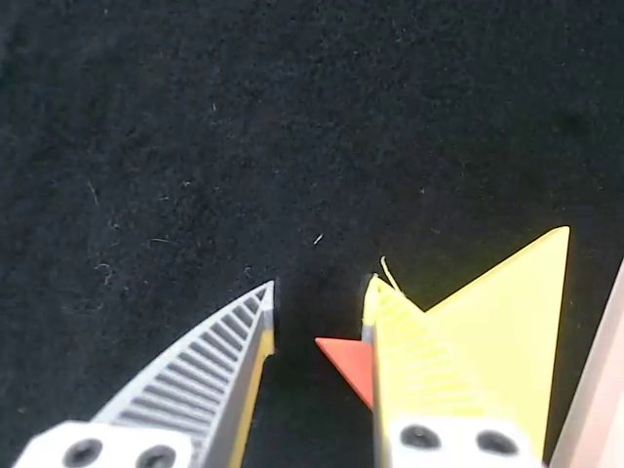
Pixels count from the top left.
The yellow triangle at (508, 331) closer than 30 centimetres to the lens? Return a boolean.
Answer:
True
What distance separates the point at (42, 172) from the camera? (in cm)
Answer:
14 centimetres
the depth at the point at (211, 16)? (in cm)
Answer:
15 centimetres
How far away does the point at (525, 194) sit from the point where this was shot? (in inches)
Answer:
6 inches
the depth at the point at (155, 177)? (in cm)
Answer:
14 centimetres
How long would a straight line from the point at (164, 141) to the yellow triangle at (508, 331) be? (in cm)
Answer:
13 centimetres
